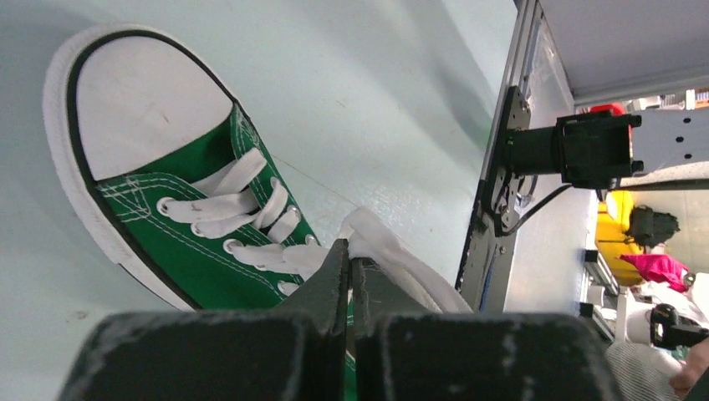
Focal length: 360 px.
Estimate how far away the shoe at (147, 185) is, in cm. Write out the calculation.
True size ≈ 8.7 cm
Endpoints: (83, 223), (252, 125)
Size in pixels = √((252 - 83)² + (223 - 125)²) = 195 px
Depth = focal length × true size / size in pixels = 360 × 8.7 / 195 = 16.1 cm
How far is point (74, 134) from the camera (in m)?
0.140
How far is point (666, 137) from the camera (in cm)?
35.3
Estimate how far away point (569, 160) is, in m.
0.414
